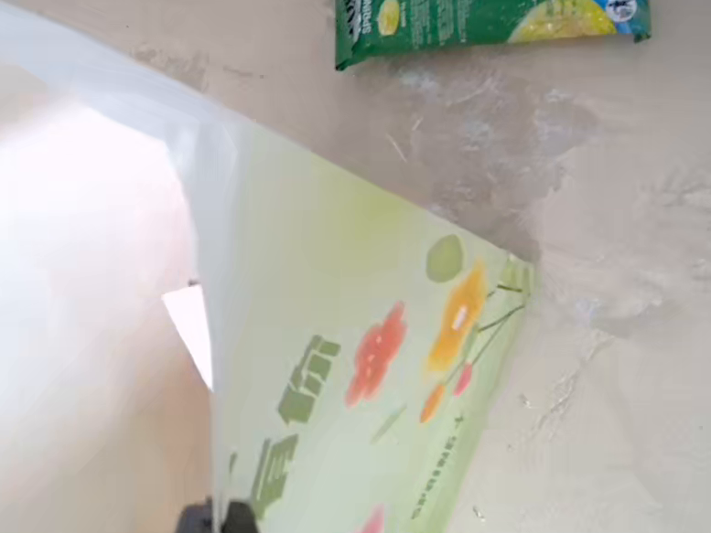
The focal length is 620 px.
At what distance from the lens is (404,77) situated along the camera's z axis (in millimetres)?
350

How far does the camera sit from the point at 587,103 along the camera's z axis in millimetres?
319

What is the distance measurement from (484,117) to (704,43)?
93 millimetres

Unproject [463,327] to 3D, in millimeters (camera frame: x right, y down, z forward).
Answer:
(31, 17, 213)

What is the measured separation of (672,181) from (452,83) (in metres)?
0.106

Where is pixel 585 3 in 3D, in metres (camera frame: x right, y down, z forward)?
(0.101, -0.114, 0.302)

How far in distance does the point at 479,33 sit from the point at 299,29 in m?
0.113

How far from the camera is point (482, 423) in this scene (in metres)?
0.312

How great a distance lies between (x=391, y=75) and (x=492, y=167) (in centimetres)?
7.4

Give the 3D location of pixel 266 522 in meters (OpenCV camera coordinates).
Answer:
(-0.017, 0.042, 0.114)

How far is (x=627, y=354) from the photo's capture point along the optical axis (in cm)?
30.7

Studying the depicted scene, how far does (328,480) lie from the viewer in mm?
142

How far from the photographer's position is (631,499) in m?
0.302

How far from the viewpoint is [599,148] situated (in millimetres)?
316

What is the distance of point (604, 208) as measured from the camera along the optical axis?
31.4 cm

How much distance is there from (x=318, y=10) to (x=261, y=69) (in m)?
0.049

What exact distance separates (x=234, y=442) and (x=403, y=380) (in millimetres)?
86

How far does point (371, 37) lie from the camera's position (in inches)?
13.06
